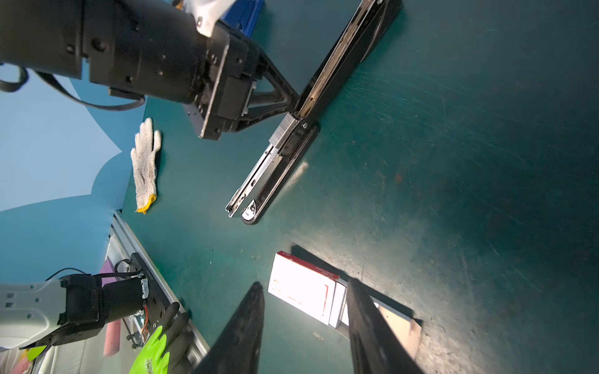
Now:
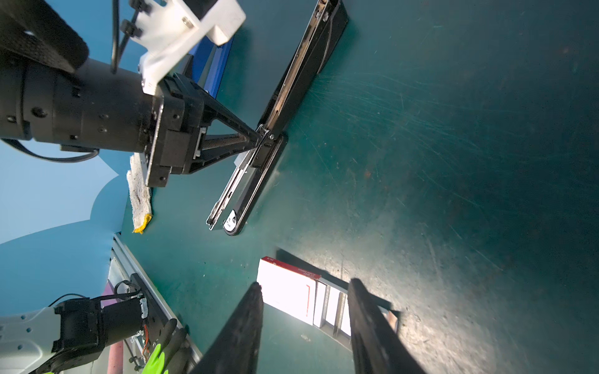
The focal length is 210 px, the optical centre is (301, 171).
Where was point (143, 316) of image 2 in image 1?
[144, 296]
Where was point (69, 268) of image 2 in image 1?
[68, 241]
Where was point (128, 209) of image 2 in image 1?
[130, 188]
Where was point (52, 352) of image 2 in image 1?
[58, 325]
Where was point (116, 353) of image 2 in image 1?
[113, 330]
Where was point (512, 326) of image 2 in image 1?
[547, 349]
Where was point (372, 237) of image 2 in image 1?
[398, 243]
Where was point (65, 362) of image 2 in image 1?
[66, 336]
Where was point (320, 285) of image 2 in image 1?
[339, 286]
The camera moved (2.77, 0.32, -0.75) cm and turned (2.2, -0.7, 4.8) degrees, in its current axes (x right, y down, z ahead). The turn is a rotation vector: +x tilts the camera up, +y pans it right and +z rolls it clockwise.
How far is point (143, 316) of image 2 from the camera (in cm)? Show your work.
In image 1: (144, 296)
Lens distortion: small, but non-square pixels can throw off triangulation
Estimated depth ≈ 40.0 cm
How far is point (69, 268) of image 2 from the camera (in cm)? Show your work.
In image 1: (68, 241)
Lens distortion: small
Without the rotation = (68, 241) rotated by (-2.2, 0.7, -4.8) degrees = (77, 268)
Parallax in x = 77 - 69 = 8 px, too small to triangulate
Estimated depth ≈ 56.5 cm
